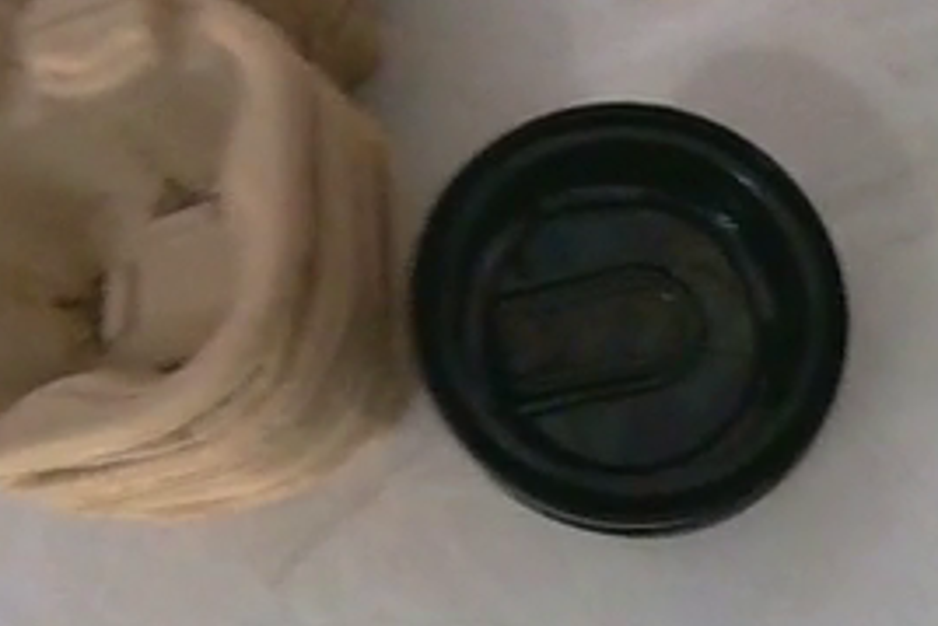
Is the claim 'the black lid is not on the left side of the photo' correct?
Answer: yes
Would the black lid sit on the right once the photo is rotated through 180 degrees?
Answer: no
